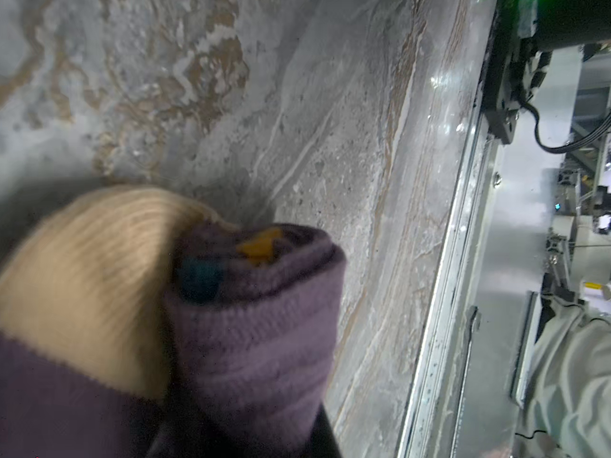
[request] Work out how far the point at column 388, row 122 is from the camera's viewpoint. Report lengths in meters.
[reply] About 0.149 m
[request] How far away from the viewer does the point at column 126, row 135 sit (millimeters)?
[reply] About 65 mm
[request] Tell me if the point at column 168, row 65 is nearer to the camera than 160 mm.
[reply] Yes
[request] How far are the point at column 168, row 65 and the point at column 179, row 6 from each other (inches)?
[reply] About 0.5 in
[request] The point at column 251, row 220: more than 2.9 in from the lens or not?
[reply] Yes
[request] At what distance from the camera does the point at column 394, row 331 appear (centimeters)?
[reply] About 18.7 cm
